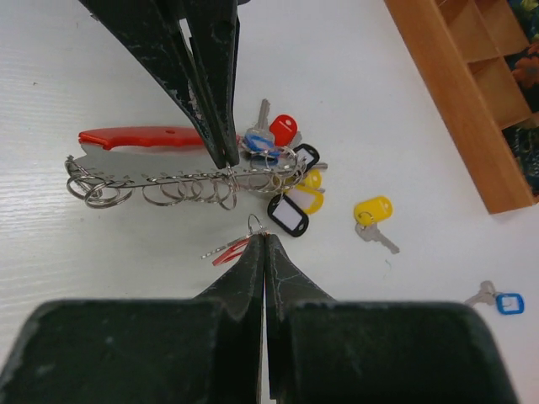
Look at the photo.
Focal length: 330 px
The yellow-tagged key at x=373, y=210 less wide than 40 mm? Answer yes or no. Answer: Yes
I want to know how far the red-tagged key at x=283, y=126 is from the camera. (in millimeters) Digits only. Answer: 284
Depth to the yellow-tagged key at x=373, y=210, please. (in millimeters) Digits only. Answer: 307
